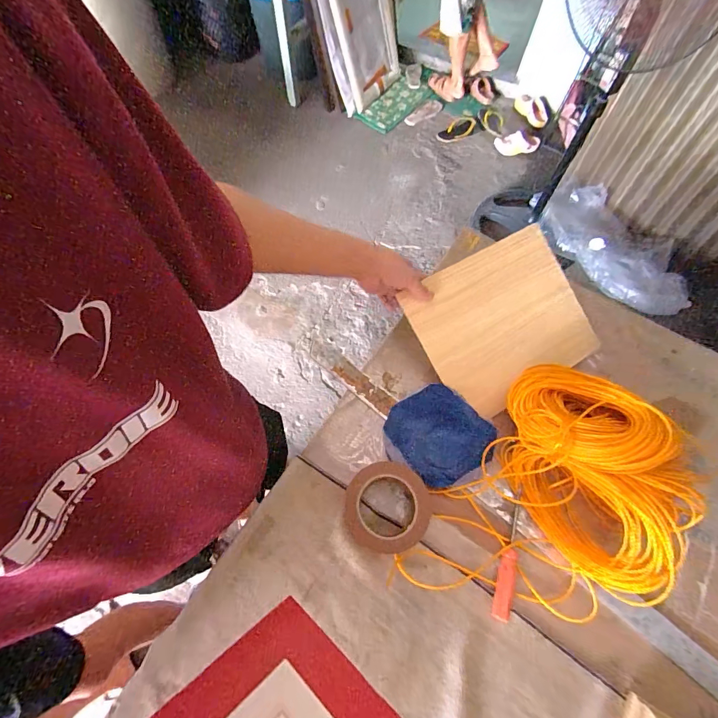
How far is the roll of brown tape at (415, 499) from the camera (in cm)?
53.5
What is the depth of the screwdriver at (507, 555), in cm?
52.0
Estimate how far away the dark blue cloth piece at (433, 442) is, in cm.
57.9
